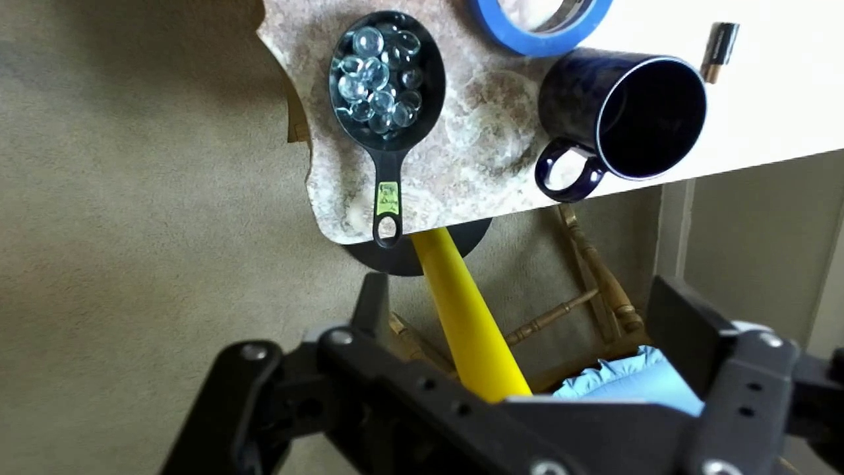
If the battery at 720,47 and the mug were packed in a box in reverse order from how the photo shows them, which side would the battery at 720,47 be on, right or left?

left

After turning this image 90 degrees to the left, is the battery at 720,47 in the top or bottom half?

top

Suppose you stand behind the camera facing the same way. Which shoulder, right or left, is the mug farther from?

left

